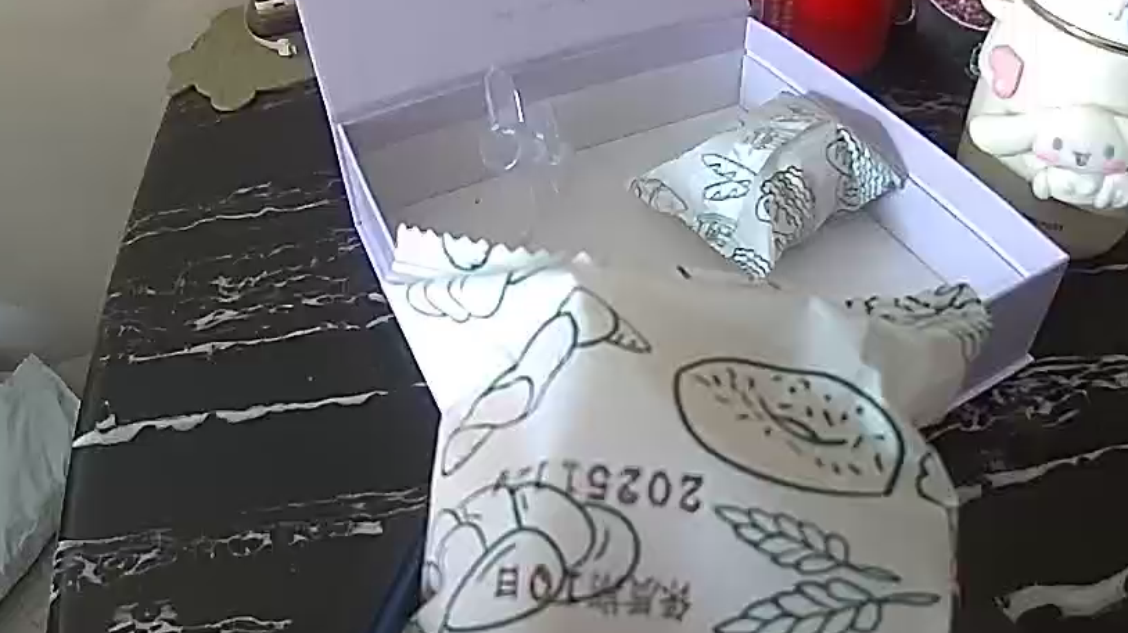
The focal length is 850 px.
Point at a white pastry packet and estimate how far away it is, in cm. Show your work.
Pixel: (754, 189)
Endpoints: (695, 230), (847, 126)
Size in pixels = √((847 - 695)² + (230 - 126)²) = 184 px
Actual size ≈ 8.0 cm
Distance = focal length × actual size / size in pixels = 850 × 8.0 / 184 = 37.0 cm
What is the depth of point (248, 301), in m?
0.357
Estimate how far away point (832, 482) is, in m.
0.090
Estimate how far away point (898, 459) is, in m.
0.094
